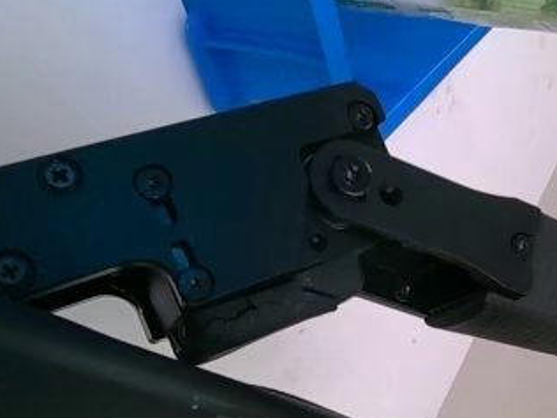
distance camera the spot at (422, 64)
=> Approximately 26.9 cm.
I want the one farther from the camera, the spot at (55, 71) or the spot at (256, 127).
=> I'd go with the spot at (55, 71).
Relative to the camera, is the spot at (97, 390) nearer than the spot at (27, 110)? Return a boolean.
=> true
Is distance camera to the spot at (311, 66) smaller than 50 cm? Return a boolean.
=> true
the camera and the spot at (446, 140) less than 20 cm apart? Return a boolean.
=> false
